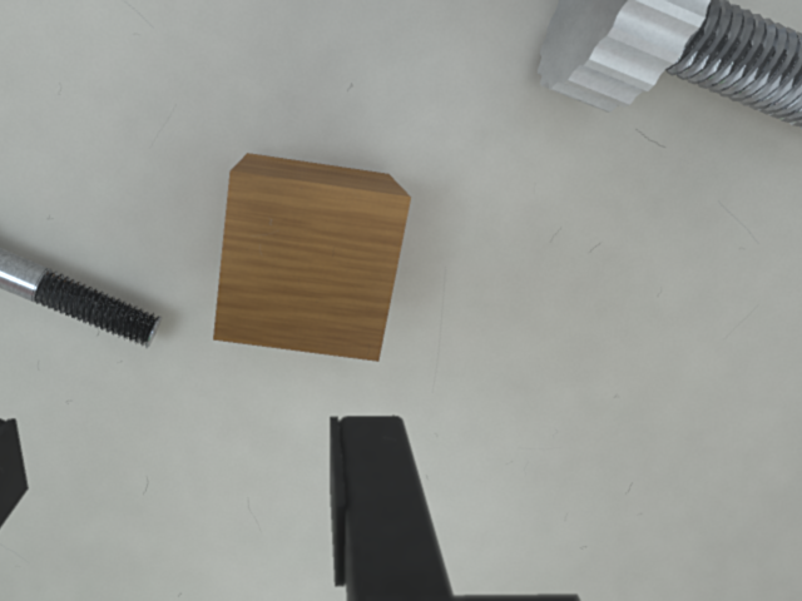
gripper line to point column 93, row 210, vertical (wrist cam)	Up 2 cm
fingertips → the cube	7 cm
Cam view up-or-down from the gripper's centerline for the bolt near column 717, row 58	Up
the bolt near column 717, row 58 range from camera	15 cm
